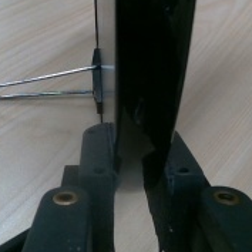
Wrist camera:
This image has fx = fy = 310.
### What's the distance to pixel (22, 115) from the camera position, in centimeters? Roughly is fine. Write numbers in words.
twenty centimetres

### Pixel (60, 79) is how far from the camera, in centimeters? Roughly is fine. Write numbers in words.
twenty-two centimetres

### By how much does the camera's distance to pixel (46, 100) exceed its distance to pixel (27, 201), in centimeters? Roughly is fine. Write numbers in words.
four centimetres

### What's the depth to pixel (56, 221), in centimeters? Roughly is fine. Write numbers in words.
six centimetres

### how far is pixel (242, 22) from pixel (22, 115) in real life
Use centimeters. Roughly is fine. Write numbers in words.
twenty-four centimetres

